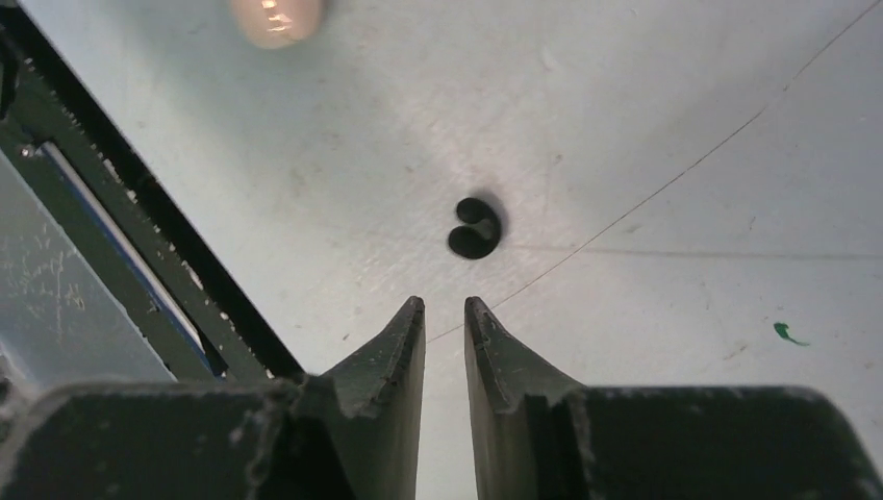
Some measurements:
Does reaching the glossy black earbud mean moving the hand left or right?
Right.

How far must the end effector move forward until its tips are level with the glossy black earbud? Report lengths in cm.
4.7 cm.

